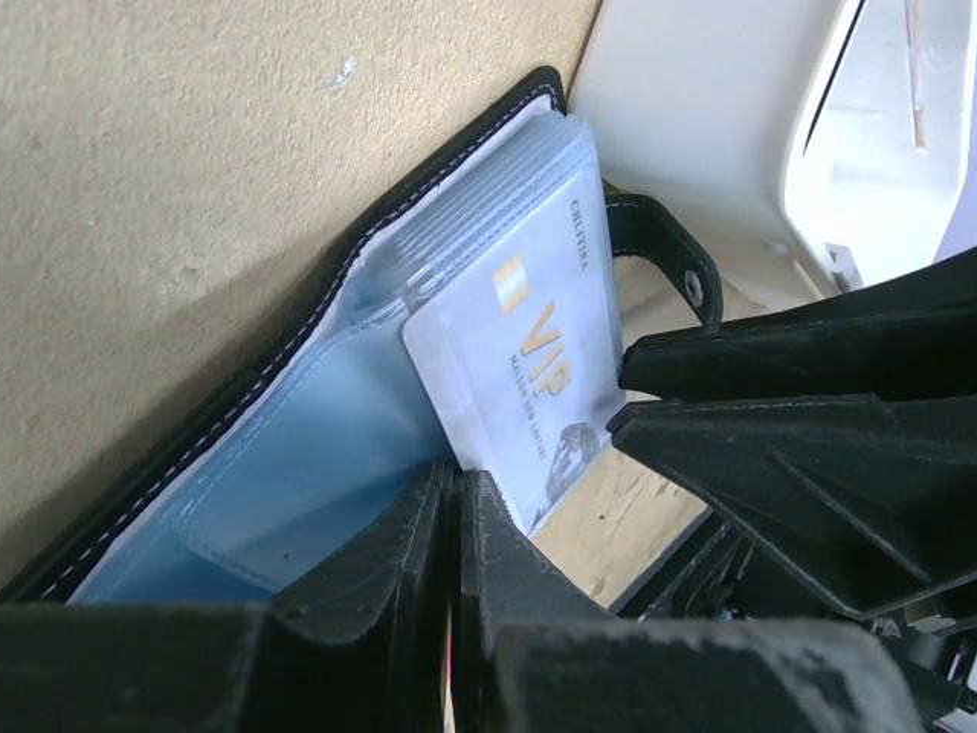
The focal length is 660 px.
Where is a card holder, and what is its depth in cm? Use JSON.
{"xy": [162, 545], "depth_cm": 10.2}
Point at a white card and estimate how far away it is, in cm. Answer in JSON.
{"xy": [513, 339], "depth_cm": 14.0}
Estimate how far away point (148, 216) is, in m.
0.095
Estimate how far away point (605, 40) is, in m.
0.155
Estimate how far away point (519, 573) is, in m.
0.085
